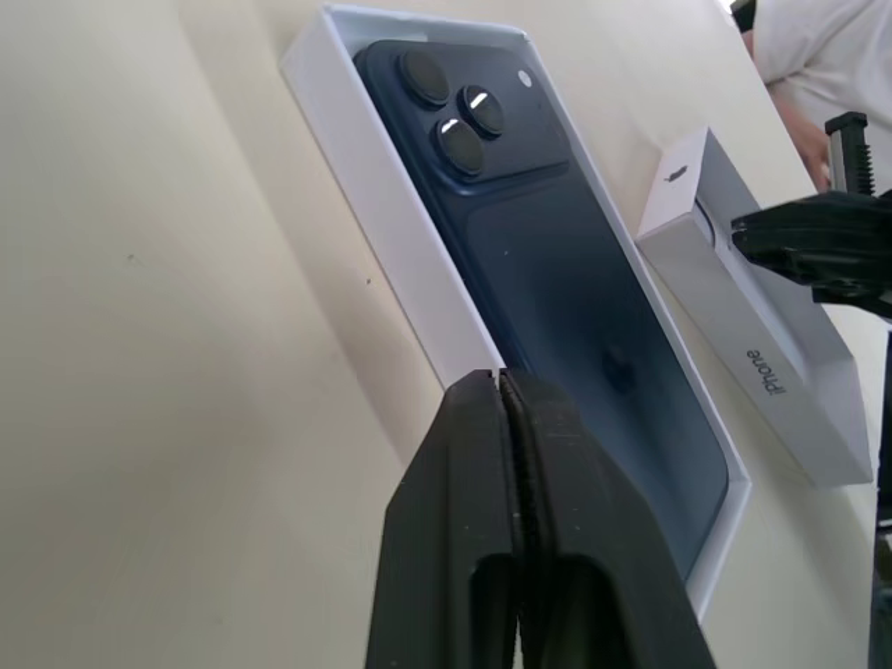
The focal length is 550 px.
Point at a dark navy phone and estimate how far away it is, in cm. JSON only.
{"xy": [478, 135], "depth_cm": 16.1}
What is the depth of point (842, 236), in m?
0.203
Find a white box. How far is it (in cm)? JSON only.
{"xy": [795, 382], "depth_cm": 28.2}
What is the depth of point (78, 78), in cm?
11.3
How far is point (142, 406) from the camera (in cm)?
9.9
